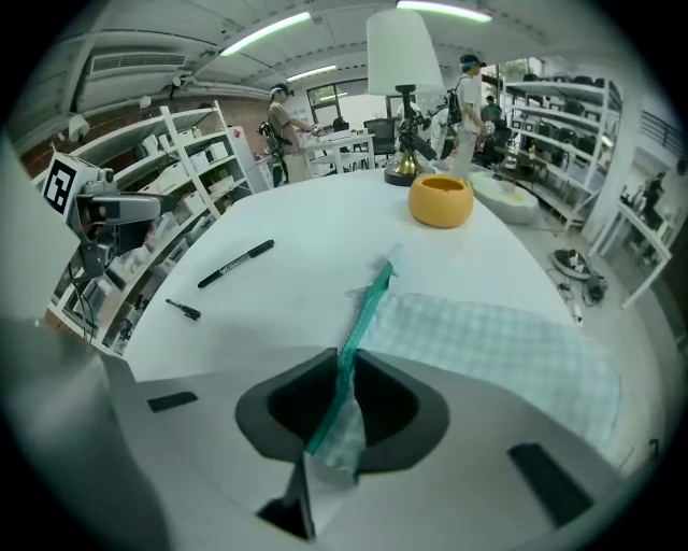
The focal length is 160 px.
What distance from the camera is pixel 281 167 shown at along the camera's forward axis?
66.86 inches

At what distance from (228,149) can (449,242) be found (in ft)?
10.492

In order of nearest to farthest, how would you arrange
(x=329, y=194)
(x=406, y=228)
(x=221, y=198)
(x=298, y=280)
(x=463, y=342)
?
(x=463, y=342), (x=298, y=280), (x=406, y=228), (x=329, y=194), (x=221, y=198)

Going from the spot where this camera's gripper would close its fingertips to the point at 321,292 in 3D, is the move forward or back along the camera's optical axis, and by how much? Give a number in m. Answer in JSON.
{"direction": "forward", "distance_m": 0.067}

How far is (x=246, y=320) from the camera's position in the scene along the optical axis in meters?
0.163

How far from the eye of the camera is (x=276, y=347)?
0.137 m

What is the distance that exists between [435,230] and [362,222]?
0.113 m

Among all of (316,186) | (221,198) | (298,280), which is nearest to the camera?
(298,280)

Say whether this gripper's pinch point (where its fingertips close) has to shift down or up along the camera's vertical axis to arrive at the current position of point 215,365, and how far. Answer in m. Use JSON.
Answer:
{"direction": "down", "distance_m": 0.045}

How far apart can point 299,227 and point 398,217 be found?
17.3 centimetres

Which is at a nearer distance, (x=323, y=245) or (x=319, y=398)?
(x=319, y=398)

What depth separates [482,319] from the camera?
11.7 cm

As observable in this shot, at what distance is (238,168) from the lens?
210.2cm

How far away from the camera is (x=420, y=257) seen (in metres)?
0.182

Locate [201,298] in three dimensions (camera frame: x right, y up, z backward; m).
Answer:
(-0.224, -0.041, -0.201)

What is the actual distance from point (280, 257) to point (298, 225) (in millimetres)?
88

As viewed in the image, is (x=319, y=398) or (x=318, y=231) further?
(x=318, y=231)

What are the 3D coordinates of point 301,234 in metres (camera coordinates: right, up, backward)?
(-0.076, 0.064, -0.265)

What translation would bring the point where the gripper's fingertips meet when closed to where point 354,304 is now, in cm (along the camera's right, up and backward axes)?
(1.5, 2.2, -5.0)

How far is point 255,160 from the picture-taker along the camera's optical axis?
251.2 cm

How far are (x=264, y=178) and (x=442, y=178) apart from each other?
3.708 meters

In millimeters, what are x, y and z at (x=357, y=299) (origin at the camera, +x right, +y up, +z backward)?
(11, -27, -159)

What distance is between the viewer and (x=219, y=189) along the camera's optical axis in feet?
5.990

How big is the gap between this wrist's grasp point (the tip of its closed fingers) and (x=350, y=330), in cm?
3.3

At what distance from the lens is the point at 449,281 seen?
0.152 meters

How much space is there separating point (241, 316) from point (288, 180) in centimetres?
217.8

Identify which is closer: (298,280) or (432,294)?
(432,294)
